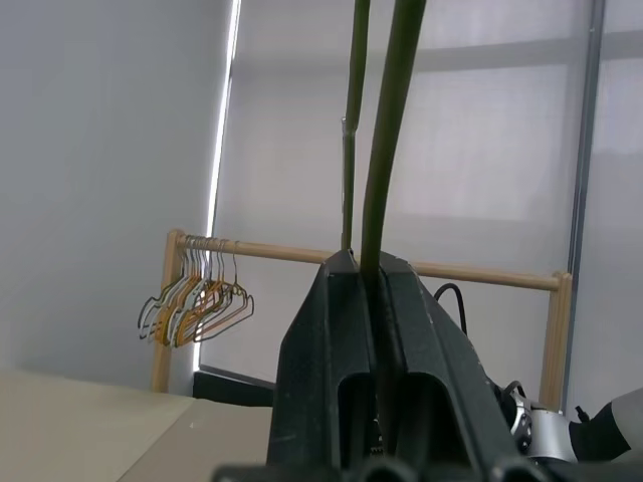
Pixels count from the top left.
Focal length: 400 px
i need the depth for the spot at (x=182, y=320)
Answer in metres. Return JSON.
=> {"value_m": 0.773}
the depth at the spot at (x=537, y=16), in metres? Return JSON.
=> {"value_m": 1.107}
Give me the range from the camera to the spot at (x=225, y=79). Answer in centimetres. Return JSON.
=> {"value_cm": 139.8}
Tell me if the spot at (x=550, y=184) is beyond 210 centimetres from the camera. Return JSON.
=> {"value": false}
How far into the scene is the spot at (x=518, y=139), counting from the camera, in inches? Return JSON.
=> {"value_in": 44.5}
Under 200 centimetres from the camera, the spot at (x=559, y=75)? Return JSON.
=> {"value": true}
